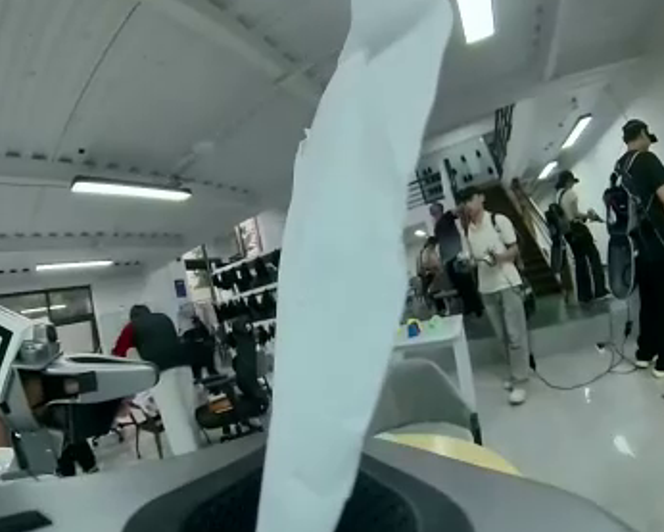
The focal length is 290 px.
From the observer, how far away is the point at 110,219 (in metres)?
3.273

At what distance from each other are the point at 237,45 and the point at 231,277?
2.806 m

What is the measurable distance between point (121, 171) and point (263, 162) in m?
1.552

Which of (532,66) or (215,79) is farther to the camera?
(532,66)

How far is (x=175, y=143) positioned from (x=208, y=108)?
53.4 centimetres

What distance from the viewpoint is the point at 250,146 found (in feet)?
9.463

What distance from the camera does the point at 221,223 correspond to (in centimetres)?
440.5

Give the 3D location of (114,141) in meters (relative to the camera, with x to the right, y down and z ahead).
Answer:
(-1.832, -1.096, 2.017)

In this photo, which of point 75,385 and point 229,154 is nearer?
point 75,385

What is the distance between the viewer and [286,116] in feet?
8.325

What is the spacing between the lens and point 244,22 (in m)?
1.448

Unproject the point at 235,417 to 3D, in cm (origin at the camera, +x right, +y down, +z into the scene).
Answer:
(-73.3, 115.1, 196.7)

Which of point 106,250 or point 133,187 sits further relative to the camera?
point 106,250

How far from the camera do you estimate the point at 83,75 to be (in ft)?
4.318

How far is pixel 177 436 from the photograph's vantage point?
186.2cm

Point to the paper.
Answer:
(350,312)

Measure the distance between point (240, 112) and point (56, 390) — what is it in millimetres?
2612

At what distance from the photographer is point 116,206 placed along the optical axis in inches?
118.24
